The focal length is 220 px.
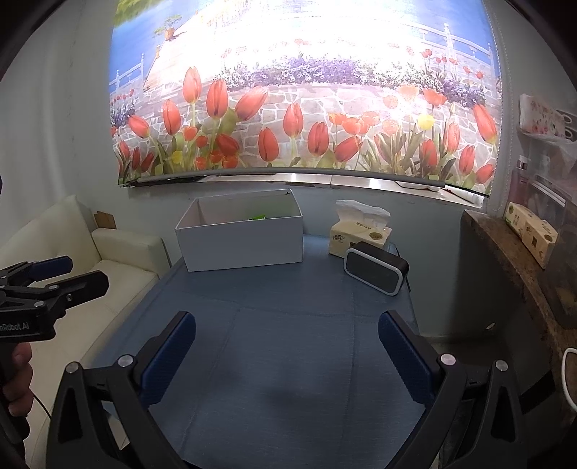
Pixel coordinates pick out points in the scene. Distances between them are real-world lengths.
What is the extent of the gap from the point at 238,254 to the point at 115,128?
2.684 ft

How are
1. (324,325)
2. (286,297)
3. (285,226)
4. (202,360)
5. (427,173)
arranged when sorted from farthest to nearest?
(427,173) > (285,226) > (286,297) > (324,325) > (202,360)

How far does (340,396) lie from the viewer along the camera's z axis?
0.258 m

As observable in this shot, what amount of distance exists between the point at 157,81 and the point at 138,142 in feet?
0.867

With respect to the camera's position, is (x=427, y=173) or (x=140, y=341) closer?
(x=140, y=341)

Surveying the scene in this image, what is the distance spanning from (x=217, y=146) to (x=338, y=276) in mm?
521

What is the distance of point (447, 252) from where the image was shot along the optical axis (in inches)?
25.20

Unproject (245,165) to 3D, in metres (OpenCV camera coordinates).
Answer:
(-0.119, -0.253, 0.631)

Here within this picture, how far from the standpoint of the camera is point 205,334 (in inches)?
14.07

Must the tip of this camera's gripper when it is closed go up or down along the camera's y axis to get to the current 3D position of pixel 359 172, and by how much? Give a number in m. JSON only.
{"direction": "up", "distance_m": 0.251}

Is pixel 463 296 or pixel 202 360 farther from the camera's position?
pixel 463 296

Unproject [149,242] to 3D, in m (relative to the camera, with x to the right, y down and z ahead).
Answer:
(-0.625, -0.029, 0.890)

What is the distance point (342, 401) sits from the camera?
25.2 cm

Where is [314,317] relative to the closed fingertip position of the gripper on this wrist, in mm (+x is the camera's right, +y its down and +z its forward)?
(53, 88, 260)

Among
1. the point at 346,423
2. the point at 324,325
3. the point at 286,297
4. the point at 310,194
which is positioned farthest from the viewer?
the point at 310,194

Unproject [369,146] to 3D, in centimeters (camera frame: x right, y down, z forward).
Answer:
(23.1, -27.8, 52.8)

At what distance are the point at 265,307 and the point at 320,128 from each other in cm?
47.4

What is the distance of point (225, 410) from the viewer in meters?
0.243

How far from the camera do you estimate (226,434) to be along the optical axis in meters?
0.212

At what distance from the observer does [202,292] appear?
0.451 metres

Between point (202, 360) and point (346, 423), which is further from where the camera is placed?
point (202, 360)

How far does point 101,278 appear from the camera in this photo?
12.0cm

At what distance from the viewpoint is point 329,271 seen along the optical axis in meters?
0.503

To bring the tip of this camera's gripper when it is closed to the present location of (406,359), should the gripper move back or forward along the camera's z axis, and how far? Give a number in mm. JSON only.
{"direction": "back", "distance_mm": 54}

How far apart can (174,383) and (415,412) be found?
14.45 inches

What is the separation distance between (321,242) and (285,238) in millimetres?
147

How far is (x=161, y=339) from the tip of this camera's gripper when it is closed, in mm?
74
